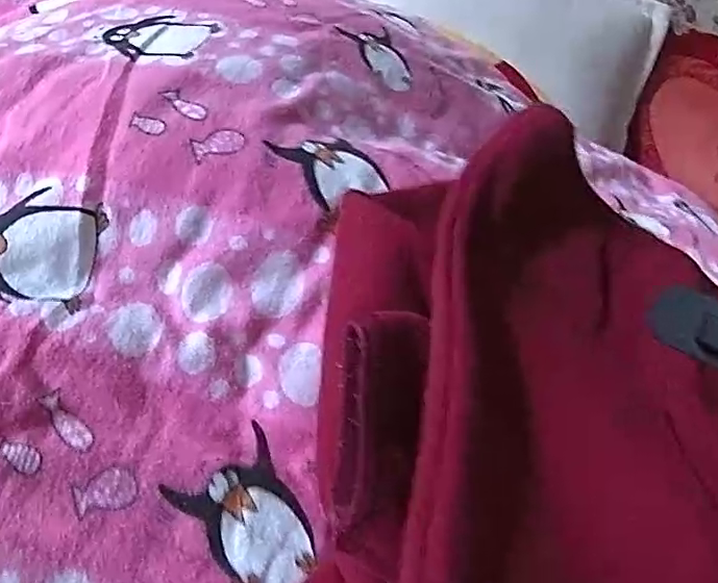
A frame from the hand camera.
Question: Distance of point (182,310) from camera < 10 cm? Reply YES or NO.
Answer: NO

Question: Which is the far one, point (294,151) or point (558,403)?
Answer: Probably point (294,151).

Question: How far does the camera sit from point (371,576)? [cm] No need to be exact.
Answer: 16 cm or so.

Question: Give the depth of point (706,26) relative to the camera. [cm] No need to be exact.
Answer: Somewhere near 79 cm.

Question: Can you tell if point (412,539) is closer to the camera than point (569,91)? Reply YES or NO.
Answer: YES

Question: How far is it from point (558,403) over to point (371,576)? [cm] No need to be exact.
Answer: Roughly 9 cm.

